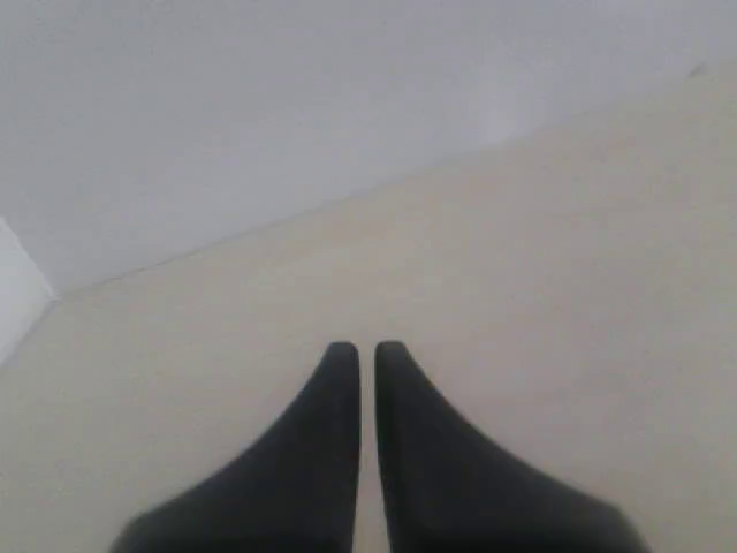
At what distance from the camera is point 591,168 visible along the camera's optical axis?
0.57 metres

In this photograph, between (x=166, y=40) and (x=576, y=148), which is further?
(x=576, y=148)

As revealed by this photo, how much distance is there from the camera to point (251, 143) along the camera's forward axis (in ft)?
2.01

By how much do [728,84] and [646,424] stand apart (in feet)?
1.64

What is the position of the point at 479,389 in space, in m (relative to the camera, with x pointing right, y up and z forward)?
(0.074, -0.091, 0.371)

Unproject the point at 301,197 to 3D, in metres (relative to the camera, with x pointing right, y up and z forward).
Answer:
(-0.076, 0.062, 0.658)

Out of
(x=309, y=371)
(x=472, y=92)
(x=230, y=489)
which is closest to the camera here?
(x=230, y=489)

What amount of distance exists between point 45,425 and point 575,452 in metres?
0.41

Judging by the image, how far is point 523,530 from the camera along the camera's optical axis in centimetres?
5.3

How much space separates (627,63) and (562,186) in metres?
0.17

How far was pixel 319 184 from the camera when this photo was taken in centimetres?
65.1

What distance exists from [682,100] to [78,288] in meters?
0.73

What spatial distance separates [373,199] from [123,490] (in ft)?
1.28

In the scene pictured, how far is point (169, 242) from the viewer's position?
670 millimetres

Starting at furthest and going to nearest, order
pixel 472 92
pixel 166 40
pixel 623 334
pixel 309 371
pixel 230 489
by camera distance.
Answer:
pixel 472 92, pixel 166 40, pixel 309 371, pixel 623 334, pixel 230 489

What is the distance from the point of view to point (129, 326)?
1.876 ft

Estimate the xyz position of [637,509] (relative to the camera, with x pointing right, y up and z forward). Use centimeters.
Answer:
(13.2, -12.6, 28.0)

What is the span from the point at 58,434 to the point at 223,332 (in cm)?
14.9

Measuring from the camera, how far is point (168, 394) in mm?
460

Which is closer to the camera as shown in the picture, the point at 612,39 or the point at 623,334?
the point at 623,334

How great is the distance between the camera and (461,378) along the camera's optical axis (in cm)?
38.4

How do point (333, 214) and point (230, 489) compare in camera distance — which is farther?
point (333, 214)

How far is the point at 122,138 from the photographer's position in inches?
23.51
